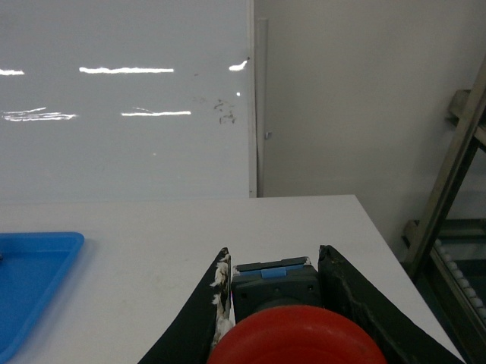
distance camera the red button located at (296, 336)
0.061 m

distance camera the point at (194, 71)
0.706 m

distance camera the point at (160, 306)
0.500 m

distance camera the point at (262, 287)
0.090 m

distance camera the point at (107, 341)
0.446 m

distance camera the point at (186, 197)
0.774 m

